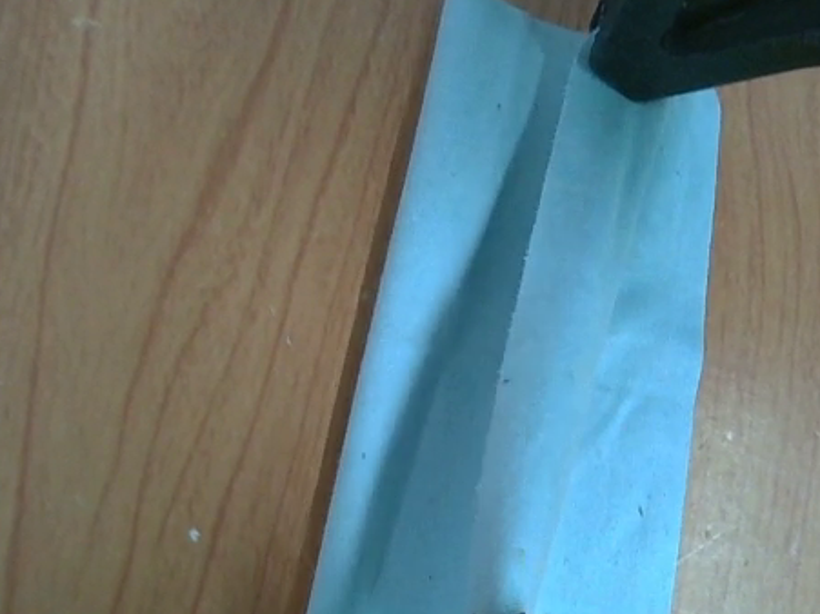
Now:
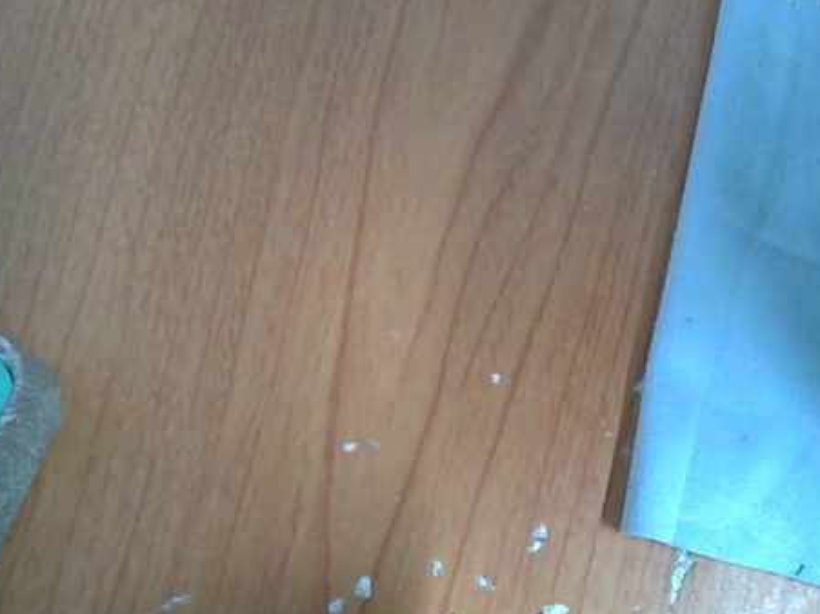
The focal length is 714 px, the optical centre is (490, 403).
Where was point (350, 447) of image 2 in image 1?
out of view
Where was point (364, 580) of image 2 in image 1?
out of view
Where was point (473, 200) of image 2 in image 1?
[162, 344]
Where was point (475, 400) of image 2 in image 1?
[172, 561]
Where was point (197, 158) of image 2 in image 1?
out of view
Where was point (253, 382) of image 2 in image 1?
out of view
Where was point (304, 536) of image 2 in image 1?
out of view
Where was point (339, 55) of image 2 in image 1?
[0, 191]
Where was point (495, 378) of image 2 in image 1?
[193, 536]
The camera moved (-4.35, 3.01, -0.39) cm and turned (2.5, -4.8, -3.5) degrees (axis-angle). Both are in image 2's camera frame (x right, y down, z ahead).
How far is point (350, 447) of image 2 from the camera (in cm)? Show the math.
In image 1: out of view, so can't triangulate
Depth by eye ≈ 12.5 cm
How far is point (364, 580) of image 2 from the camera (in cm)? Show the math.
In image 1: out of view, so can't triangulate
Depth by eye ≈ 12.2 cm
